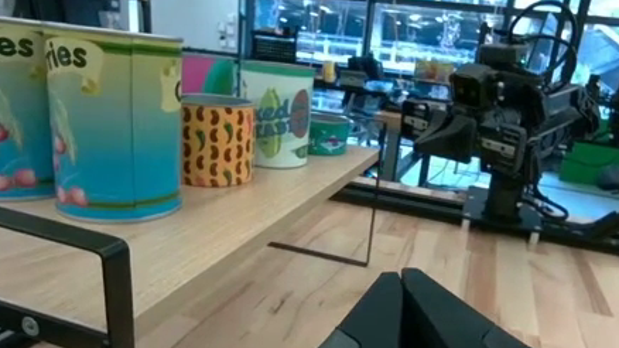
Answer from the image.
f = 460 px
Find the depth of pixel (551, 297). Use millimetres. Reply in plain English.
504 millimeters, roughly.
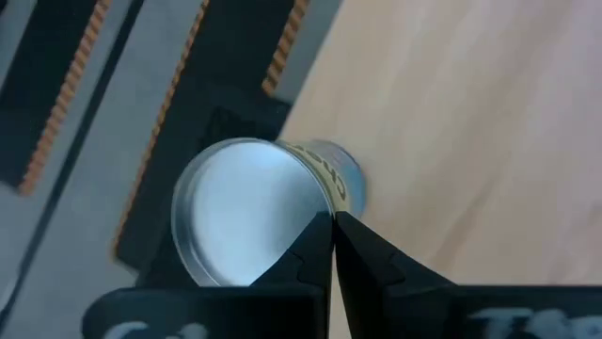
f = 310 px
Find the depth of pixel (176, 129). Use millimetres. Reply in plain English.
1080 millimeters, roughly.
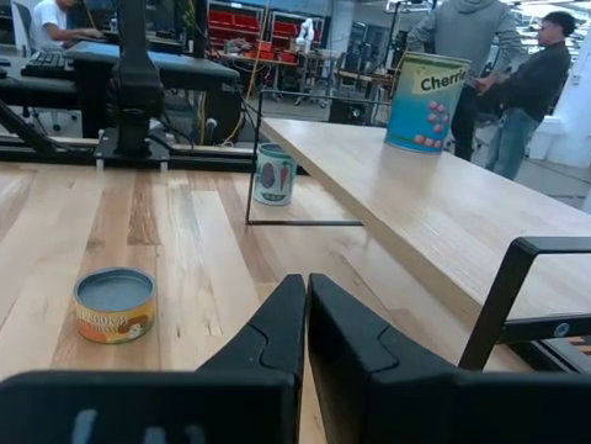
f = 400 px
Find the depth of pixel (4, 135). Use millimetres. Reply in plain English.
700 millimeters, roughly.
